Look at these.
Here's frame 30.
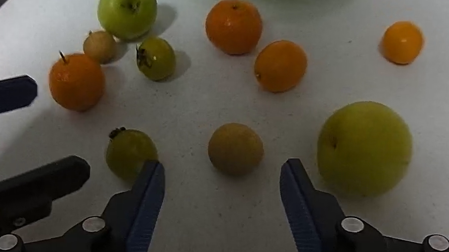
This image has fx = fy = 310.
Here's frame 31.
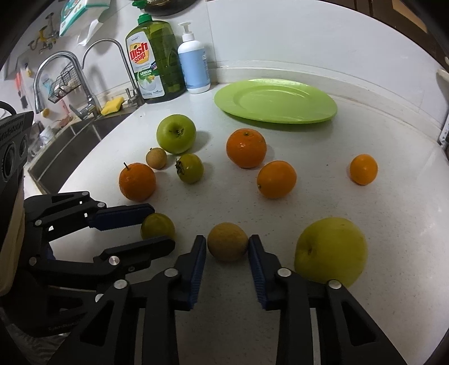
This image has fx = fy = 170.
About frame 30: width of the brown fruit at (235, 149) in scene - 29 millimeters
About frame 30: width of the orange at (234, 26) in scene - 41 millimeters
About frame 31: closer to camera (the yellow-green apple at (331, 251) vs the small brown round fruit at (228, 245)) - the yellow-green apple
